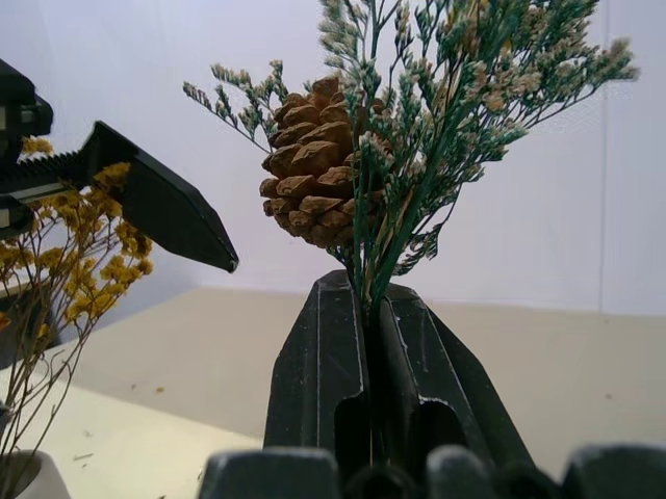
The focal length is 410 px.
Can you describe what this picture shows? A black gripper holds stems of dried greenery beside a brown pine cone, with yellow dried flowers in a white container and another black gripper-like part on the left.
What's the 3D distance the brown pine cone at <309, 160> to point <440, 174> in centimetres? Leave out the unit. 2.9
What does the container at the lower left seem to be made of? White ceramic or plastic
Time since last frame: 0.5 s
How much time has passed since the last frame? 0.5 s has passed since the last frame.
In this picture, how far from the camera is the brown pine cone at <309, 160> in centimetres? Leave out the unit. 9.4
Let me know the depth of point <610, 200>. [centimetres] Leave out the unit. 53.8
